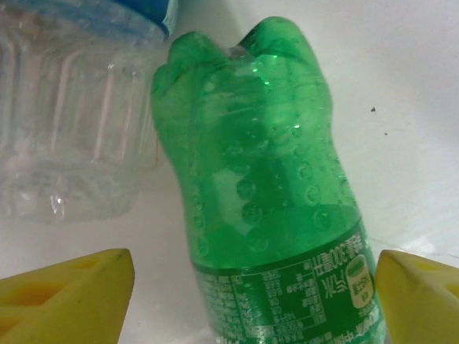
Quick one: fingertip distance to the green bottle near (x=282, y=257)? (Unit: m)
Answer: approx. 0.014 m
